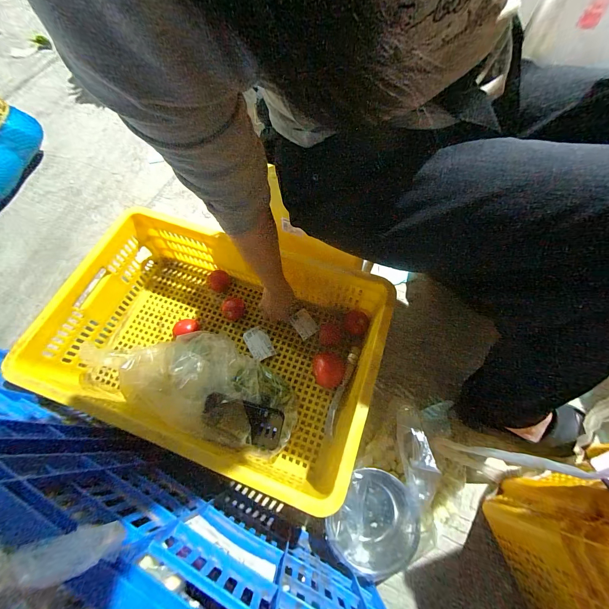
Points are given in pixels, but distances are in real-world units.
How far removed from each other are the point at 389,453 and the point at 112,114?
1.399 m

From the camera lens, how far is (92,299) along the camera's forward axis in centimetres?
62.1

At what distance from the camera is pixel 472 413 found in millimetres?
599

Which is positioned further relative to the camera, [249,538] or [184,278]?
[184,278]

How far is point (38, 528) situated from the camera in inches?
8.98

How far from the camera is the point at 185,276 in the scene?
764mm

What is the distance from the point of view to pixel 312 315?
717 mm

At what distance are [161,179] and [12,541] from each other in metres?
0.930

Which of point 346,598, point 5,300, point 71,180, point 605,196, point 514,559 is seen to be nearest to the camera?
point 605,196

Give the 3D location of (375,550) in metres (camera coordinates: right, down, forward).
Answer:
(0.118, 0.409, 0.479)

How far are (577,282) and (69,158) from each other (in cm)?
134.6

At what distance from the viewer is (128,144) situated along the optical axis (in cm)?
95.2

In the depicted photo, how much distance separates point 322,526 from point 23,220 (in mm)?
1130

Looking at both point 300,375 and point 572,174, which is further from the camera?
point 300,375

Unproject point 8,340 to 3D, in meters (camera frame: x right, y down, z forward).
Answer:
(-0.738, 0.089, 0.705)

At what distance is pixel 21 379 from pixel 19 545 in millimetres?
407

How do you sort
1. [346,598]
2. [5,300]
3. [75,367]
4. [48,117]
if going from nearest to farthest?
[346,598], [75,367], [5,300], [48,117]

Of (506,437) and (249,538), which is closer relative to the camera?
(249,538)

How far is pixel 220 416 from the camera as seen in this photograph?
55.2 cm

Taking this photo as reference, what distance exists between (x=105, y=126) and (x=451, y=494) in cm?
146.4

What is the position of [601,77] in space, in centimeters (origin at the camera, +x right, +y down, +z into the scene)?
(38.0, -29.2, 36.8)

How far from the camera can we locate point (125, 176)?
3.041ft

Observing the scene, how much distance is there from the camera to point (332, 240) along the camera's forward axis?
453 millimetres
